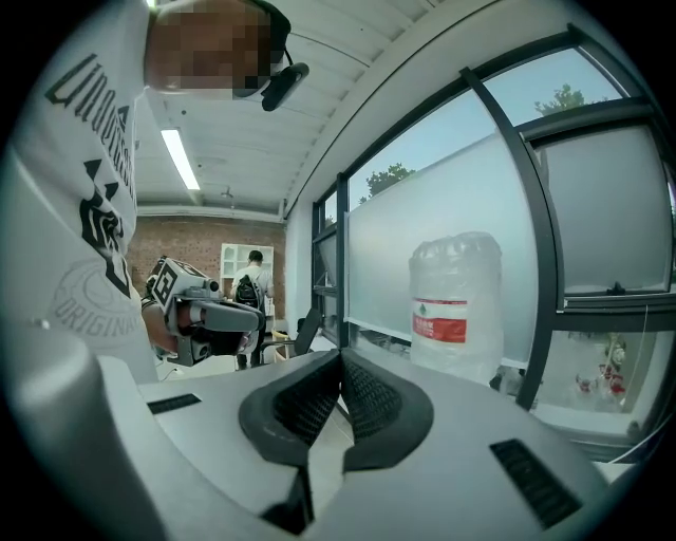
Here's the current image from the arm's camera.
Find the distance between the spot at pixel [327, 332] and the camera.
(A) 4.5m
(B) 0.6m
(C) 1.2m
(D) 2.3m
Answer: D
Which one is closer to the lens, the spot at pixel [308, 331] or the spot at pixel [318, 380], in this image?
(A) the spot at pixel [308, 331]
(B) the spot at pixel [318, 380]
Answer: B
What's the distance to the spot at pixel [354, 324] from the camera position?
(A) 0.8m
(B) 2.8m
(C) 1.8m
(D) 1.2m
Answer: C
Is the spot at pixel [210, 203] in front of the spot at pixel [313, 145], as seen from the camera?
(A) Yes
(B) No
Answer: B
How far from the camera would you say the spot at pixel [337, 129] is?
(A) 1.3m
(B) 2.1m
Answer: A
Quick check: how far is the spot at pixel [210, 203] from the spot at pixel [313, 145]?
(A) 14.3m
(B) 4.5m
(C) 2.5m
(D) 8.0m
Answer: C
